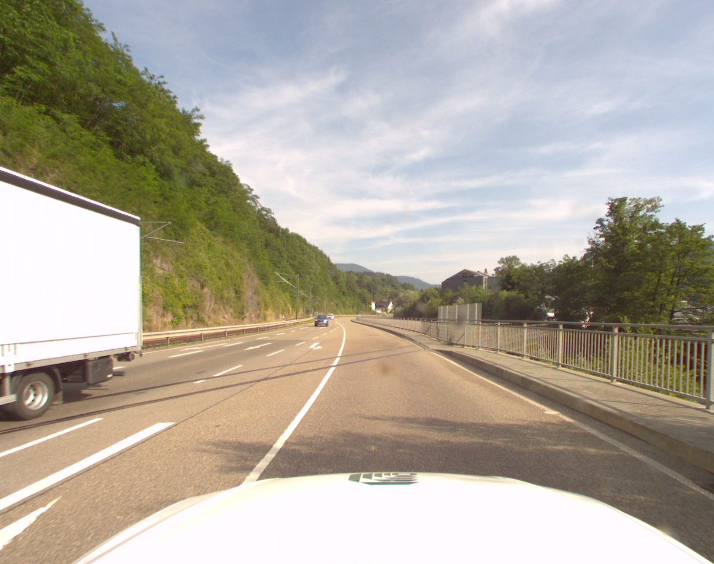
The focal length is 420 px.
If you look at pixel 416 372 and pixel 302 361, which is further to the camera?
pixel 302 361

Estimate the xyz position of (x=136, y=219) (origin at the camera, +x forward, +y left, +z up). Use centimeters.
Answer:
(929, 466, 128)

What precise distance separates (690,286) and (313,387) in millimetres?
48106

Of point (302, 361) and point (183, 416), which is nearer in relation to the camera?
point (183, 416)

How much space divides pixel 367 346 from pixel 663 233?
1793 inches

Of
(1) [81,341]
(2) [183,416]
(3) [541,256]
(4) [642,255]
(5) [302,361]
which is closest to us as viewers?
(2) [183,416]

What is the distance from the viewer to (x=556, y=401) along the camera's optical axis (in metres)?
7.04

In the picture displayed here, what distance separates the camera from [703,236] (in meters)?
45.8

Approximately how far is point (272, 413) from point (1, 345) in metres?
3.81

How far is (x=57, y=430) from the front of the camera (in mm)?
6135

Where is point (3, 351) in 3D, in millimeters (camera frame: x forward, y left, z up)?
(6013, 4888, -969)

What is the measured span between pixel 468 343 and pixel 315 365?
8709 mm

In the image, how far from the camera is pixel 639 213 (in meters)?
55.0

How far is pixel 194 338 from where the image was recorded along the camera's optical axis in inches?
1121

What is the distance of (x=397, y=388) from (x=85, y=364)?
5984 mm

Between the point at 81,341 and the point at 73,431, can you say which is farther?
the point at 81,341

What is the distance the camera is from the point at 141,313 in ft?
30.5

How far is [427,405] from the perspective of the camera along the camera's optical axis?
704cm

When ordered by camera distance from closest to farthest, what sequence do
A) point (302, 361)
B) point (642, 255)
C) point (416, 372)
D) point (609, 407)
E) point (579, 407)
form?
point (609, 407), point (579, 407), point (416, 372), point (302, 361), point (642, 255)

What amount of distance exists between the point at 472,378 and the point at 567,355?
92.8 inches

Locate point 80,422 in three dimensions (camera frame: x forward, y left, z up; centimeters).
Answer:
(658, 426, -216)

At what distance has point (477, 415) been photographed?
6.35 m

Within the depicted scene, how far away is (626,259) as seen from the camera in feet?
177
